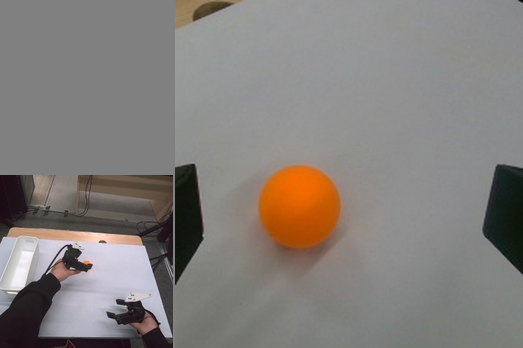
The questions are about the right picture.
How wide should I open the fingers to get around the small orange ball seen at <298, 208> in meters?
0.04 m.
